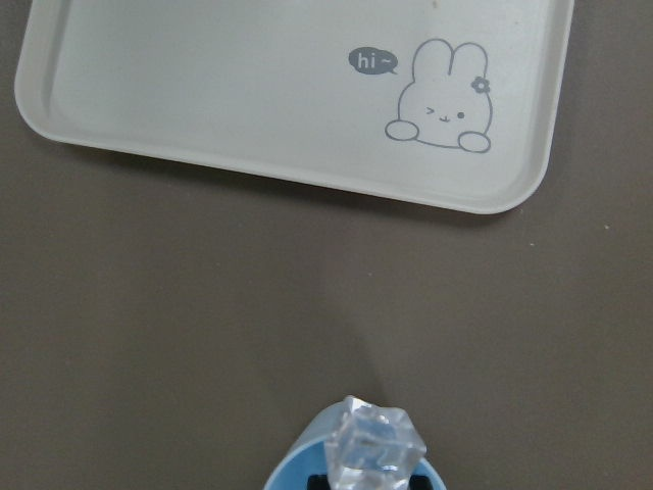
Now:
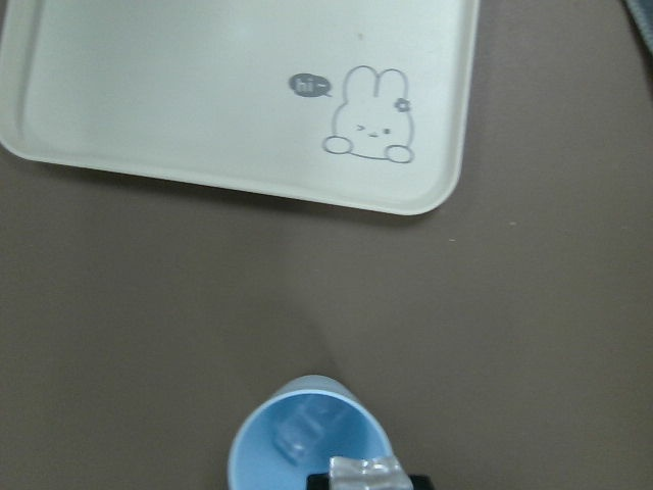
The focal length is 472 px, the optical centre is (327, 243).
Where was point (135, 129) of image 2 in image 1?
[172, 107]
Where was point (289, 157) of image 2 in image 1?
[345, 144]
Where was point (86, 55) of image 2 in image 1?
[120, 24]
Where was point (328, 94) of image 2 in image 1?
[393, 71]
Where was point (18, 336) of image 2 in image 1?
[39, 335]
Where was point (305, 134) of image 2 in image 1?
[364, 117]
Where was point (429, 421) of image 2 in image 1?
[499, 457]
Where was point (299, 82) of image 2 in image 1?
[360, 57]
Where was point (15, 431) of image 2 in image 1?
[33, 439]
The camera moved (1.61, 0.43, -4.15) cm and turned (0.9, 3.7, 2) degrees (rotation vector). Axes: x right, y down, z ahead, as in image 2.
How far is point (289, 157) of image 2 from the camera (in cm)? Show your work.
Match in image 1: (345, 144)
Lens distortion: small
Corrected for the turn = (345, 144) rotated by (-0.9, -3.7, -2) degrees = (311, 152)
Parallax in x = 311 − 289 = 22 px
Pixels from centre = 311 − 327 = -16 px
Depth = (focal length × move right − pixels from centre × move ahead) / parallax = (472 × 1.61 − (-16) × (-4.15)) / 22 = (759.92 − 66.4) / 22 = 693.52 / 22 = 31.5 cm
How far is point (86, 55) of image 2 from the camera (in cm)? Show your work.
Match in image 1: (120, 24)
Lens distortion: small
Corrected for the turn = (120, 24) rotated by (-0.9, -3.7, -2) degrees = (77, 34)
Parallax in y = 34 − 55 = -21 px
Pixels from centre = 34 − 243 = -209 px
Depth = (focal length × move down − pixels from centre × move ahead) / parallax = (472 × 0.43 − (-209) × (-4.15)) / (-21) = (202.96 − 867.35) / (-21) = -664.39 / (-21) = 31.6 cm
